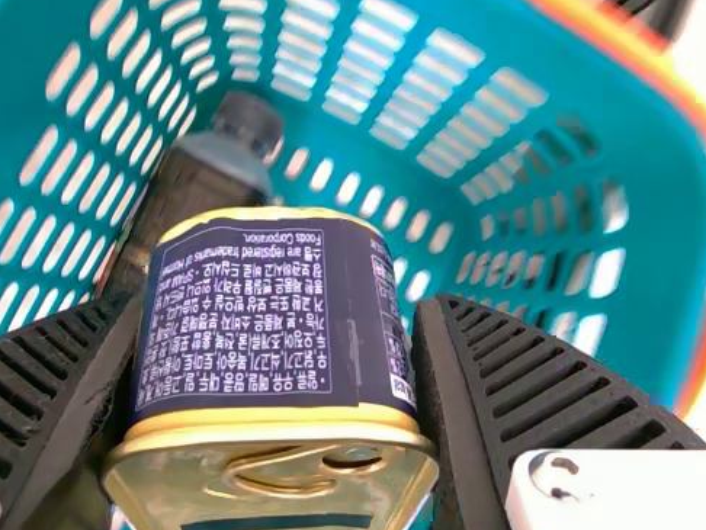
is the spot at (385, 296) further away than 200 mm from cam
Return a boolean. False
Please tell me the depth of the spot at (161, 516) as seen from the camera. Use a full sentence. The estimated depth of the spot at (161, 516) from the camera is 101 mm.
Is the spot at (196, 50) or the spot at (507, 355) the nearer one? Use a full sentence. Comparing the spot at (196, 50) with the spot at (507, 355), the nearer to the camera is the spot at (507, 355).
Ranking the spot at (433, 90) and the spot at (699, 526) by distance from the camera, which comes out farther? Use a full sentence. Comparing how far the spot at (433, 90) and the spot at (699, 526) are from the camera, the farther is the spot at (433, 90).
